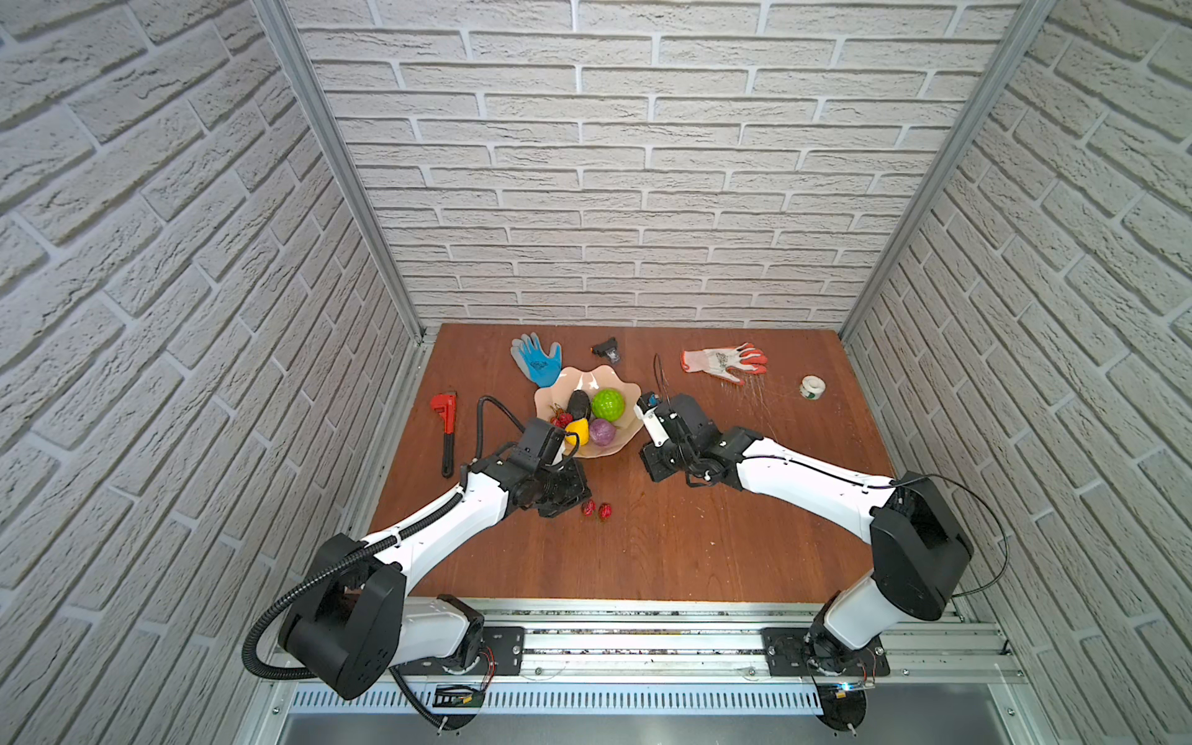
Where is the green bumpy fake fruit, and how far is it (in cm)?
(608, 405), 99.4 cm
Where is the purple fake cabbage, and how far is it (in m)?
(602, 432), 0.967 m
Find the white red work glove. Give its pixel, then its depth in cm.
(726, 362), 117.7 cm
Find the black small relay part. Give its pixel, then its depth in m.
(609, 349), 1.187 m
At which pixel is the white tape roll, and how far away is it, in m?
(812, 387), 1.105 m
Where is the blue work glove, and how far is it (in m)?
(542, 369), 1.144 m
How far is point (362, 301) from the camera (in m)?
1.007
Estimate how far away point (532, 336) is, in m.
1.202
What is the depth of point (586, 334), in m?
1.245
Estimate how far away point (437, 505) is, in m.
0.524
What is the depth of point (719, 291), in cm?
119.0
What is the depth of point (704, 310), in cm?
123.7
